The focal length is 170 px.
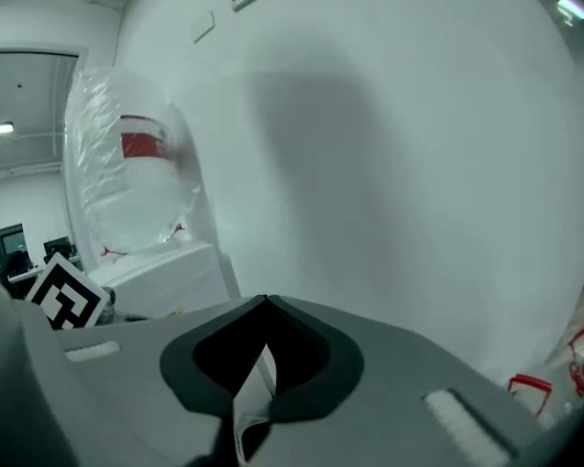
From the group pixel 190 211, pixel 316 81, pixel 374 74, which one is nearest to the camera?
pixel 374 74

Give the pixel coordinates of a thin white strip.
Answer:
(246, 406)

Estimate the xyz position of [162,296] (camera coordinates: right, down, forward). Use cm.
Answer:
(-22.3, 11.7, 23.7)

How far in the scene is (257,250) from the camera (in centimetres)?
34.3

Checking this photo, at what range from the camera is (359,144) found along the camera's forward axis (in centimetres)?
21.8

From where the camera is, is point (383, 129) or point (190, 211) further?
point (190, 211)

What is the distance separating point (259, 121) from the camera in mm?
257

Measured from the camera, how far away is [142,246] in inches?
10.39

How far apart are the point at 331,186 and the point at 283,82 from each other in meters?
0.199

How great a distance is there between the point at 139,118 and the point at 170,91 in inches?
8.44

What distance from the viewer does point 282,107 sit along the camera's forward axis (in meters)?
0.236

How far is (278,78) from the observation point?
0.715ft

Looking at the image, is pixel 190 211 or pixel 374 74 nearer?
pixel 374 74

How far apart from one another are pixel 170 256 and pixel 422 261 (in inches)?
17.00

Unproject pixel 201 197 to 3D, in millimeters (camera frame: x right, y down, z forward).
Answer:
(-220, -87, 362)

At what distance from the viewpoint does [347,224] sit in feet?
0.855

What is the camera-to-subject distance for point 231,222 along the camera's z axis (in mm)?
350

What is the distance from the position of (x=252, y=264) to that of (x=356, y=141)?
0.308m
